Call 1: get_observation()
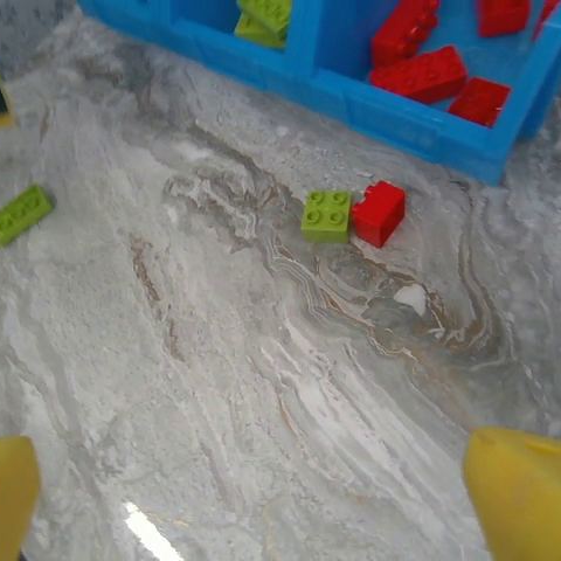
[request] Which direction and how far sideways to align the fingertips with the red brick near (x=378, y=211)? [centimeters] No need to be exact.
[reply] Right by 9 centimeters.
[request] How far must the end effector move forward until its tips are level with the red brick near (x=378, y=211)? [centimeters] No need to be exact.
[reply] 21 centimeters.
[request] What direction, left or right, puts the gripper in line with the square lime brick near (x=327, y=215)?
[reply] Right.
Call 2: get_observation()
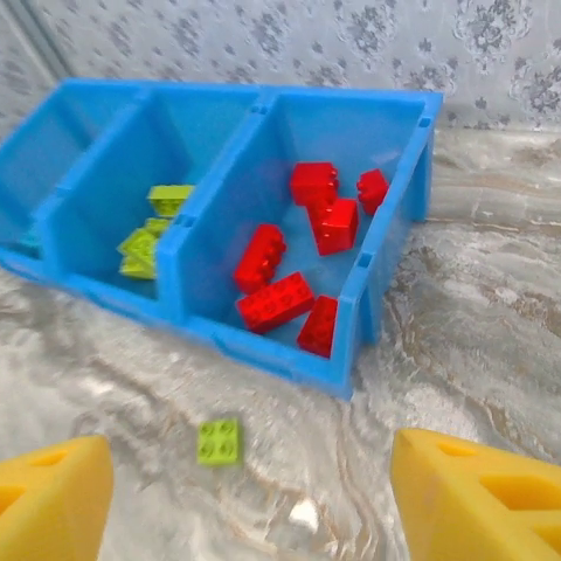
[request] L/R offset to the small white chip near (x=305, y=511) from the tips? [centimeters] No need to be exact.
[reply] Right by 4 centimeters.
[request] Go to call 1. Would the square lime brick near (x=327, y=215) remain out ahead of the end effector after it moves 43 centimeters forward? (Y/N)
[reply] N.
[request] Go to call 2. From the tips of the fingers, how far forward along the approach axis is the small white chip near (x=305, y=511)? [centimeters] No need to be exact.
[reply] 15 centimeters.
